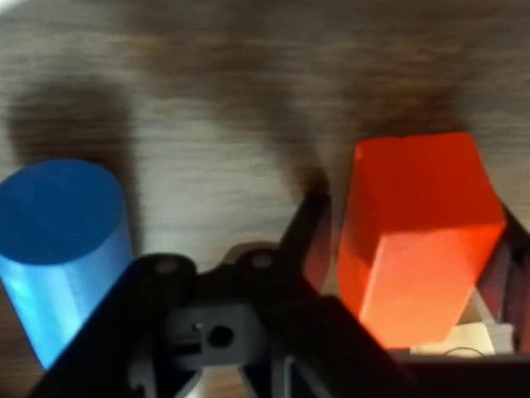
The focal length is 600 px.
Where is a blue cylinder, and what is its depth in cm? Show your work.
Pixel: (58, 246)
Endpoints: (2, 283), (128, 225)
Size in the image = √((128 - 2)² + (283 - 225)²) = 139 px
Real size ≈ 2.8 cm
Distance from the camera = focal length × real size / size in the image = 600 × 2.8 / 139 = 12.1 cm
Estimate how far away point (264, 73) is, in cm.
12.9
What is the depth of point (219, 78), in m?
0.129
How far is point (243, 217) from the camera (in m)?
0.166
